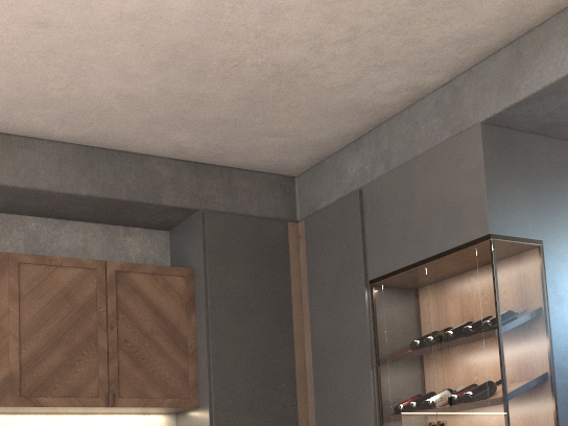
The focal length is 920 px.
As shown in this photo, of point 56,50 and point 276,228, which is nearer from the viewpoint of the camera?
point 56,50

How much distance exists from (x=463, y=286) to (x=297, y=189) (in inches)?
70.1

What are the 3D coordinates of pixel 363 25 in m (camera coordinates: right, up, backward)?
(0.36, 0.82, -4.31)

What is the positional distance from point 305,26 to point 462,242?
1.30 meters

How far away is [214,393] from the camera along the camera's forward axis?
5358mm

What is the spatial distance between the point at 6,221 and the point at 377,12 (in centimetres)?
263

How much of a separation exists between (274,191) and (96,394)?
5.75 ft

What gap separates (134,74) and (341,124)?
1.29 m

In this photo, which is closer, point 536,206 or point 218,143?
point 536,206

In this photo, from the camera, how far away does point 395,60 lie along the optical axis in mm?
4640

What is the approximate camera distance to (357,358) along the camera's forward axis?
525 centimetres

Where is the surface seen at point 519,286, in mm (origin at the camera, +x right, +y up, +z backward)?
(1142, -356, -4484)

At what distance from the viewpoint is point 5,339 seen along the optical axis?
4993 mm

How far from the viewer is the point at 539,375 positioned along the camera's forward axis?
4.39m

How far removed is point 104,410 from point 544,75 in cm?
302

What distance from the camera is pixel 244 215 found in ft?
19.2

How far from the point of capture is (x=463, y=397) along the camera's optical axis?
449cm

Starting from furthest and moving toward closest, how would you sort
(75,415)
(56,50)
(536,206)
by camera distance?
(75,415), (536,206), (56,50)

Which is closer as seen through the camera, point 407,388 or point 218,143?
point 407,388

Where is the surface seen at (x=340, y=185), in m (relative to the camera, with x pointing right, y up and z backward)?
(0.34, 0.16, -5.66)

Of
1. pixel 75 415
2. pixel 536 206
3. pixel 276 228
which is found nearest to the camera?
pixel 536 206

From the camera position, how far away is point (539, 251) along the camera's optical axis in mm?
4619

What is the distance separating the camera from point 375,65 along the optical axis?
4684mm
